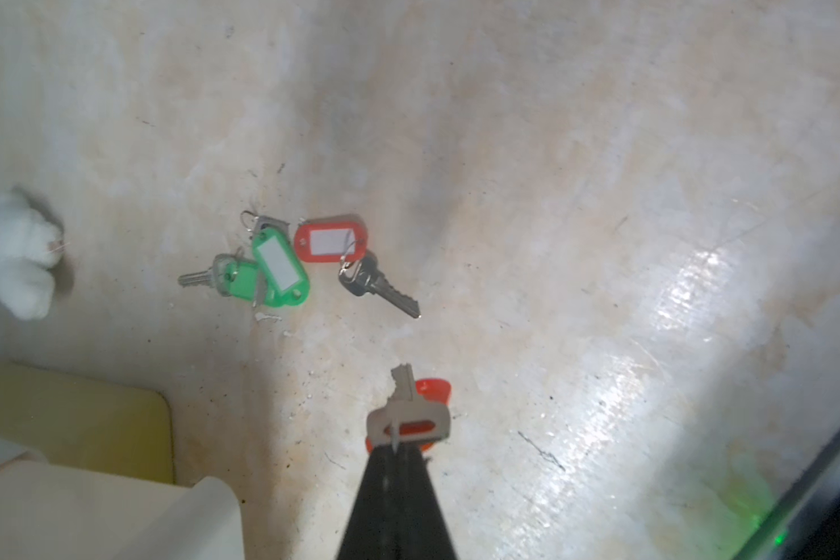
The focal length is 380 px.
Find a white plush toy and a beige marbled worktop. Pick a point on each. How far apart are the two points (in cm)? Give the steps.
White plush toy: at (17, 266), depth ≈ 27.2 cm
Beige marbled worktop: at (589, 154), depth ≈ 18.1 cm
Difference in the image plane ≈ 36.4 cm
Depth difference = 27.2 - 18.1 = 9.1 cm
Straight-line distance = sqrt(difference in the image plane^2 + depth difference^2) = sqrt(36.4^2 + 9.1^2) = 37.5 cm
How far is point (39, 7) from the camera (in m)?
0.293
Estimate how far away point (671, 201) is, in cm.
17.2
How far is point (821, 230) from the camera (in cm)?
15.6
